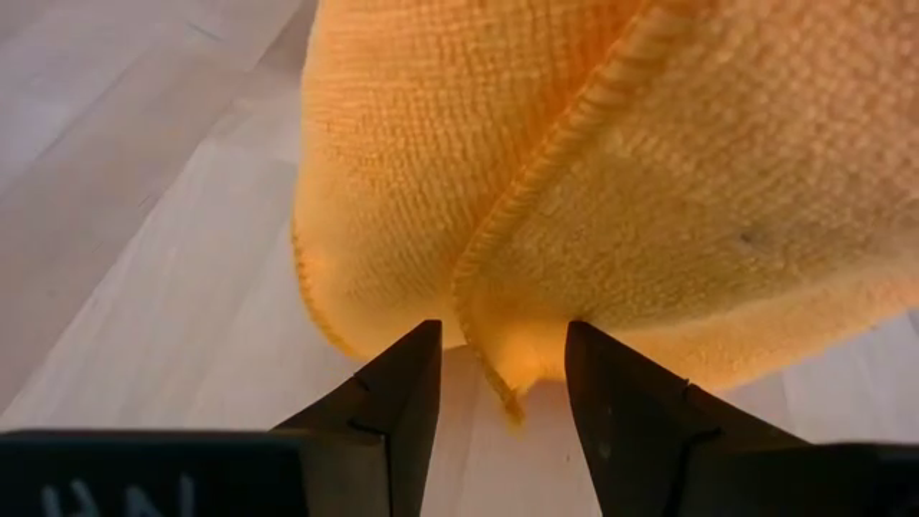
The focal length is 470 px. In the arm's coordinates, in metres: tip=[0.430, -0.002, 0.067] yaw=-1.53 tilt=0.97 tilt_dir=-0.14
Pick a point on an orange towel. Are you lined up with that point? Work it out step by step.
Orange towel: pixel (623, 164)
Going straight down, the gripper lands at: (498, 354)
Offset right in the image ≈ 0.004 m
Offset up in the image ≈ 0.011 m
Image right, in the arm's axes = (cos(yaw), sin(yaw)) = (cos(-1.53), sin(-1.53)) = (0.041, -0.999)
Image up, in the arm's axes = (-sin(yaw), cos(yaw)) = (0.999, 0.041)
Move = offset right × image right + offset up × image up = 0.004 × (0.041, -0.999) + 0.011 × (0.999, 0.041) = (0.011, -0.004) m
Target = tip + move = (0.430, -0.002) + (0.011, -0.004) = (0.441, -0.006) m
Length of the move = √(0.011² + (-0.004)²) = 0.012 m
Lined up (within 0.02 m)? 0.012 < 0.02, so yes
